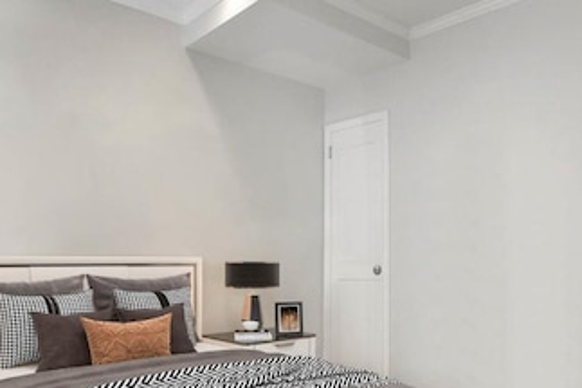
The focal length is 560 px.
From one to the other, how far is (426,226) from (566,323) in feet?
4.10

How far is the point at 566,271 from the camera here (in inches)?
132

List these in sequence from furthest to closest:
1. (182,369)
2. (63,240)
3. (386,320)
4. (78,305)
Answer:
1. (386,320)
2. (63,240)
3. (78,305)
4. (182,369)

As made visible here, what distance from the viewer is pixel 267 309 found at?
451cm

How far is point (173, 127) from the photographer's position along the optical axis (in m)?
4.17

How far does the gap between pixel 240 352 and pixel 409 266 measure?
1865 mm

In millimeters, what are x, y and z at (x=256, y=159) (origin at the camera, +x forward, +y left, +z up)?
(4620, 269, 257)

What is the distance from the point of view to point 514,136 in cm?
373

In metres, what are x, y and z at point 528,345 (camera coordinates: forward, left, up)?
(3.49, -1.57, -0.99)

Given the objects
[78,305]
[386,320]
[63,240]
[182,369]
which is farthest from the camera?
[386,320]

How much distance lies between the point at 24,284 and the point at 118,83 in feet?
4.94

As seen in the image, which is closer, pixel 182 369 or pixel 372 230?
pixel 182 369

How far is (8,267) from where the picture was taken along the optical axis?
3.23m

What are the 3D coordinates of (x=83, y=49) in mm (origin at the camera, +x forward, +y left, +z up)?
(3788, 1317, 897)

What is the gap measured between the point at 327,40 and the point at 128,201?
180cm

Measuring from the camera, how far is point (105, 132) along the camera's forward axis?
3.82 m

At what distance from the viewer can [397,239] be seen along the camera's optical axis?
14.5 ft

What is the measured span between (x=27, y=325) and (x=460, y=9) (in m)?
3.45

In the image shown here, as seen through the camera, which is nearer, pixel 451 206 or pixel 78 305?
pixel 78 305

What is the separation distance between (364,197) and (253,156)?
0.99 metres

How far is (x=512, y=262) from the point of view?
3.63 metres

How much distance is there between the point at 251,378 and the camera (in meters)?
2.22

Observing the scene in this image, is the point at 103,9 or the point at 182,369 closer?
the point at 182,369
